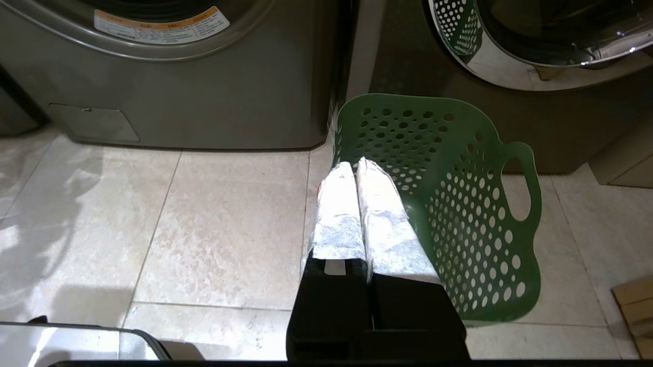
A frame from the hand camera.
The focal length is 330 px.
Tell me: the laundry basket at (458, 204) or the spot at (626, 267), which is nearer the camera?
the laundry basket at (458, 204)
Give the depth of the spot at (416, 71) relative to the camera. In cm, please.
62.8 cm
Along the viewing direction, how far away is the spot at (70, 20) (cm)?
57.4 cm
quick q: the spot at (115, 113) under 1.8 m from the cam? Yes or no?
yes
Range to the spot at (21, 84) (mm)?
670 mm
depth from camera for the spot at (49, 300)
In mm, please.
636 mm
